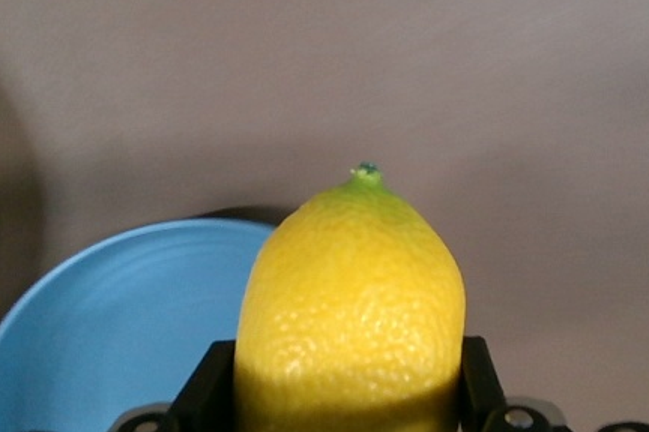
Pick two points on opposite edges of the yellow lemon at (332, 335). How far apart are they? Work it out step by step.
Real size ~ 5.4 cm
Opposite edges: (238, 335), (463, 335)
Apparent size = 463 - 238 = 225 px
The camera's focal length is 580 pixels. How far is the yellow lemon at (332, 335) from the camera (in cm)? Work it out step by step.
Depth = focal length * real size / apparent size = 580 * 5.4 / 225 = 13.9 cm
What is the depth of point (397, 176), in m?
0.26
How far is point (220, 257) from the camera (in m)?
0.24
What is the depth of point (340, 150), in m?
0.26
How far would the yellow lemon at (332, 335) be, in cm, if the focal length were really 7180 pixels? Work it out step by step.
Depth = focal length * real size / apparent size = 7180 * 5.4 / 225 = 172.3 cm
